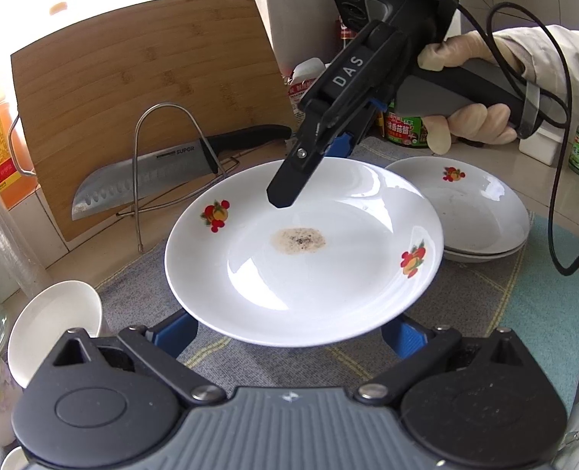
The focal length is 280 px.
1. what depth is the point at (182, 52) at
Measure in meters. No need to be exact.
0.28
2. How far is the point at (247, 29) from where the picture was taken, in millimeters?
324
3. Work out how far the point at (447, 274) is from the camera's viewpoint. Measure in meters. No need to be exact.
0.23
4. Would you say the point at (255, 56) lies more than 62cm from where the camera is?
No.
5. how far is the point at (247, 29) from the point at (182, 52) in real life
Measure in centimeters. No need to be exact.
11
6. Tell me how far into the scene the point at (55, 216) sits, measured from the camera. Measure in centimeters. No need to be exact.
23
